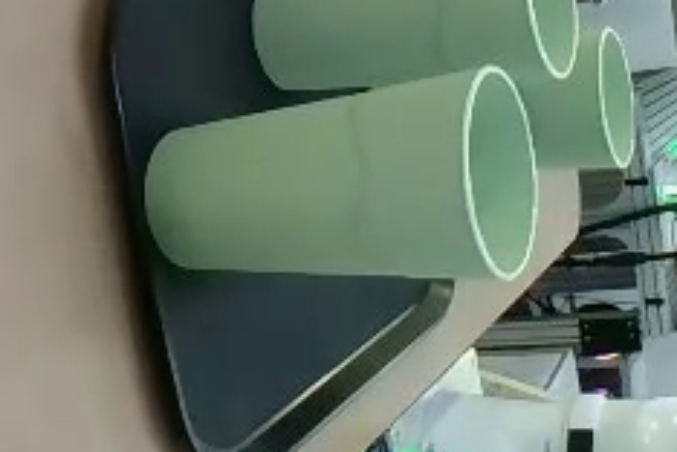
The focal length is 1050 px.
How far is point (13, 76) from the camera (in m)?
0.377
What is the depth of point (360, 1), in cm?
49.9
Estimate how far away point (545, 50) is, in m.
0.512
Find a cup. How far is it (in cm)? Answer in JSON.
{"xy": [406, 178], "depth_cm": 38.1}
